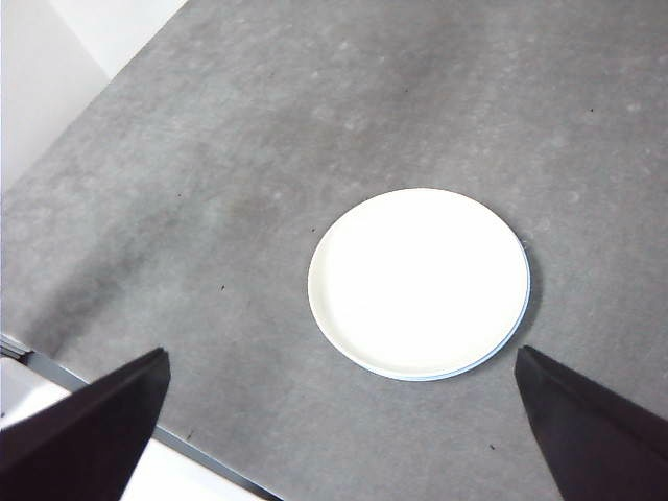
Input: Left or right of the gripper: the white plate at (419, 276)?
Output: right
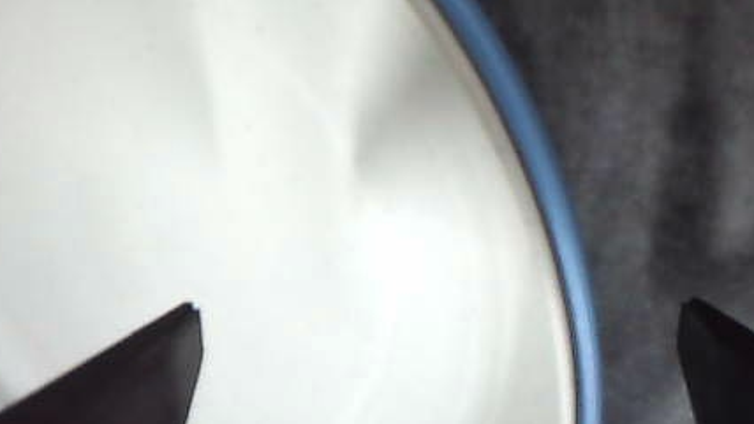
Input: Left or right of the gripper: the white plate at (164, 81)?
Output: left
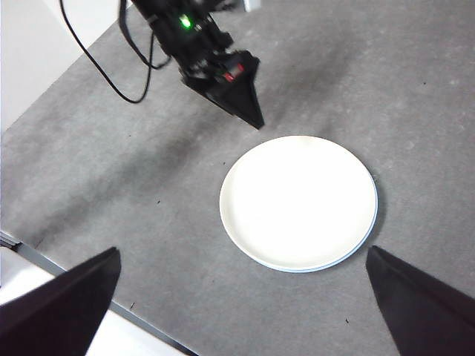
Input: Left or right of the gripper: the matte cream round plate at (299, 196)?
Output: right
